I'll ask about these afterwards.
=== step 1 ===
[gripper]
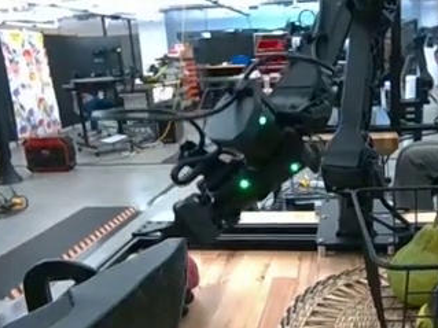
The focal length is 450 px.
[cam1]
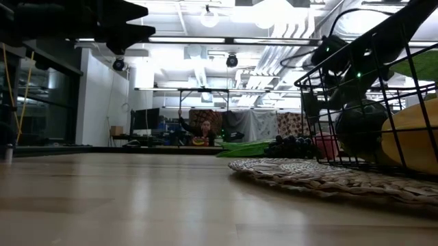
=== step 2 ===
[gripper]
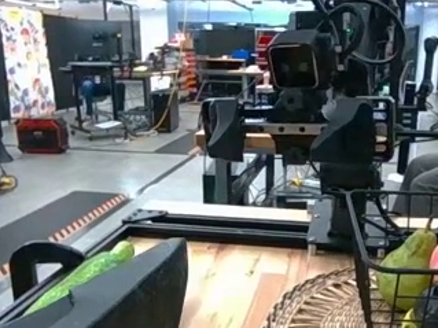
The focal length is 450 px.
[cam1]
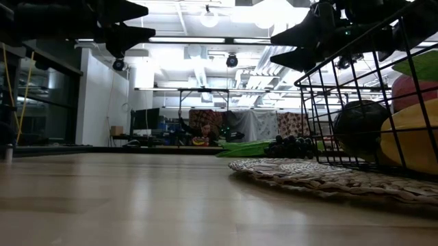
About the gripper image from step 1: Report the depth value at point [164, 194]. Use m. ~3.78 m
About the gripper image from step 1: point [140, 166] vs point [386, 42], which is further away point [140, 166]
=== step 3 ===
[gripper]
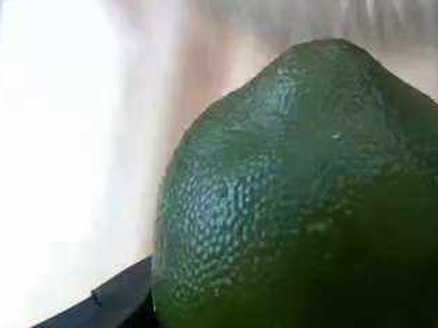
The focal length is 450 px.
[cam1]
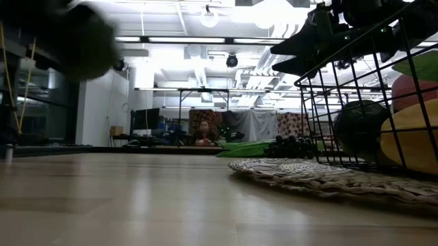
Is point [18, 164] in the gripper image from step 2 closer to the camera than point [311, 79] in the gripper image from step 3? no
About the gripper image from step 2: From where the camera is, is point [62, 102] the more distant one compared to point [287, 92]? yes
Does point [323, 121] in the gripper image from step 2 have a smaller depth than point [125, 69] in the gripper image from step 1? yes
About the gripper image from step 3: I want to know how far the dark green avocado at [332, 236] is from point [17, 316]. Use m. ~0.29 m
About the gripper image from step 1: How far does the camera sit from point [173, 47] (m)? ~5.54 m
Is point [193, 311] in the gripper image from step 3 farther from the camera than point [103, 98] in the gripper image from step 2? no
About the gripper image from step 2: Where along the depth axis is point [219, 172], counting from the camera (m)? ~1.91 m
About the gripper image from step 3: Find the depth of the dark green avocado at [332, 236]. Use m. ~0.06 m
